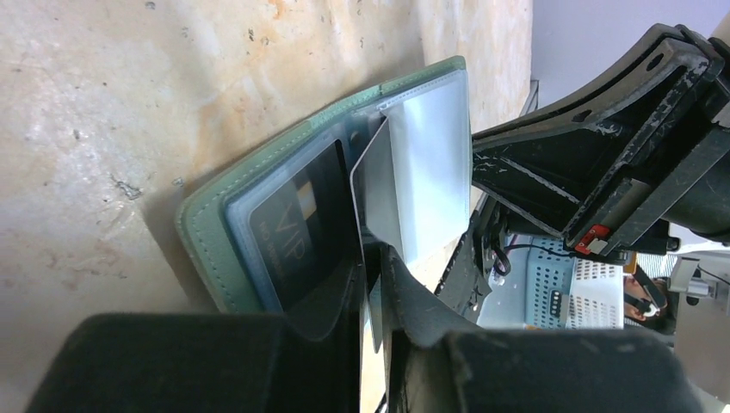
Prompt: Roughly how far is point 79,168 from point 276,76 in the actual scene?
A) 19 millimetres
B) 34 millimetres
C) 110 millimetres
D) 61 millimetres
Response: D) 61 millimetres

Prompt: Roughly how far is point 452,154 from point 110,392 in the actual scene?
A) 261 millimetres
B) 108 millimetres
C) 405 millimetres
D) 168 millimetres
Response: D) 168 millimetres

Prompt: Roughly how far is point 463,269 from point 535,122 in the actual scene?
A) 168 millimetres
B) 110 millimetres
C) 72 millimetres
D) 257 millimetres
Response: A) 168 millimetres

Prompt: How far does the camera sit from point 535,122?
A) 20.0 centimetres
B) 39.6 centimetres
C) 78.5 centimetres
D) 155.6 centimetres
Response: A) 20.0 centimetres

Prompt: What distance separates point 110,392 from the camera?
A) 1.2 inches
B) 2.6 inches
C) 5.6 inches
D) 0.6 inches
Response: A) 1.2 inches

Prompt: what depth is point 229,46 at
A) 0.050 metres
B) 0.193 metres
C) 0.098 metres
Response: C) 0.098 metres

